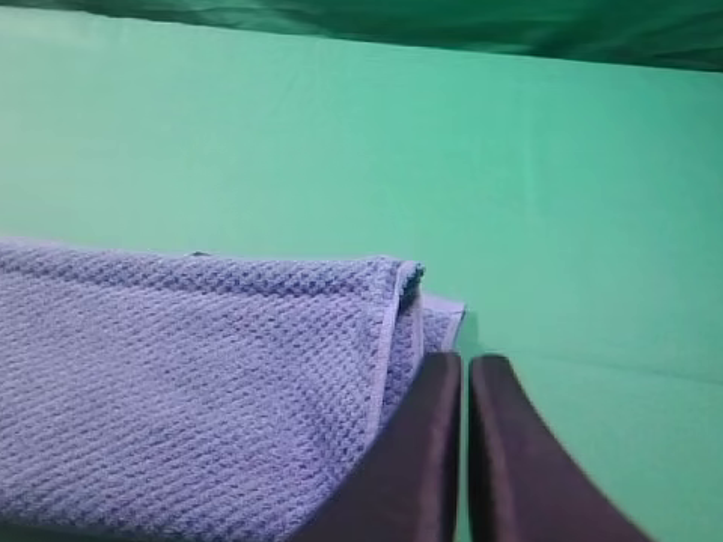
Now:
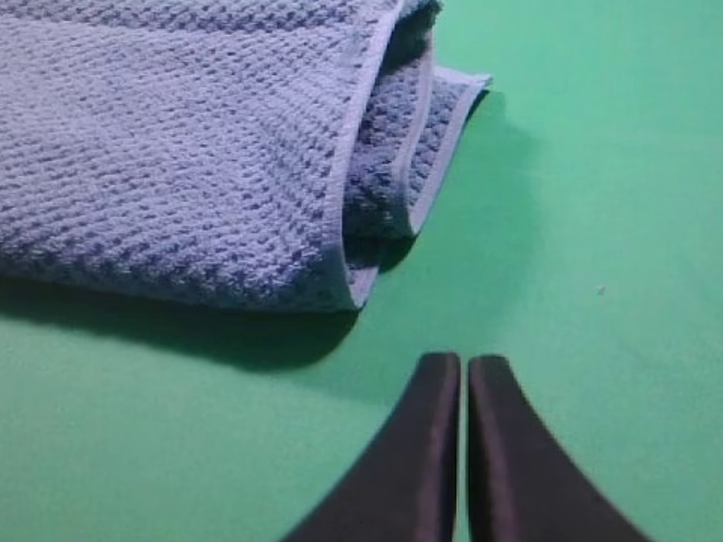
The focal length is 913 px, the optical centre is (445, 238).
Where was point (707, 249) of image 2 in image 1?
[630, 458]
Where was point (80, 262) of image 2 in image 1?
[199, 538]
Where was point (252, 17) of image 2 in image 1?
[282, 284]
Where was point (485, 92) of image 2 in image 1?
[462, 318]
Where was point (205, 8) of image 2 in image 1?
[245, 274]
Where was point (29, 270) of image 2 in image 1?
[160, 540]
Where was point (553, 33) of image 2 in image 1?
[511, 243]
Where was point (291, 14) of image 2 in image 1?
[312, 283]
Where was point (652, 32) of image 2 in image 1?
[588, 233]
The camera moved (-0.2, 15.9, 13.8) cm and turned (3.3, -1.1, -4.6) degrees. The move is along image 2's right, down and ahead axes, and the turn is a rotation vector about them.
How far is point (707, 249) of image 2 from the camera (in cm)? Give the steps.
Match in image 1: (630, 458)
Lens distortion: small
With the camera's turn undone = (630, 458) rotated by (-3.3, 1.1, 4.6) degrees = (631, 531)
Parallax in y = 531 - 249 = 282 px
Pixels from centre = 531 - 238 = 293 px
Depth = (focal length * move down - pixels from centre * move ahead) / parallax = (913 * 15.9 - 293 * 13.8) / 282 = (14516.7 - 4043.4) / 282 = 10473.3 / 282 = 37.1 cm
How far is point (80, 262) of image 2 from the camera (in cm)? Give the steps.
Match in image 1: (199, 538)
Lens distortion: small
With the camera's turn undone = (199, 538) rotated by (-3.3, 1.1, 4.6) degrees = (187, 575)
Parallax in y = 575 - 262 = 313 px
Pixels from centre = 575 - 238 = 337 px
Depth = (focal length * move down - pixels from centre * move ahead) / parallax = (913 * 15.9 - 337 * 13.8) / 313 = (14516.7 - 4650.6) / 313 = 9866.1 / 313 = 31.5 cm
